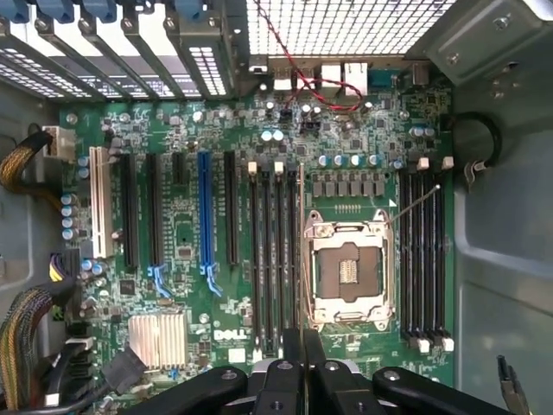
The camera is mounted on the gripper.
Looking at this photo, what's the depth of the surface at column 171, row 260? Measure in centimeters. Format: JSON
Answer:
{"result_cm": 28.2}
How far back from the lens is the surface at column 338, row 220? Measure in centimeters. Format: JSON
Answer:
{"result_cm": 28.7}
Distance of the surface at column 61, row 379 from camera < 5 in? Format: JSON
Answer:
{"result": false}
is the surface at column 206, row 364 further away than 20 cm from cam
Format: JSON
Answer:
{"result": true}
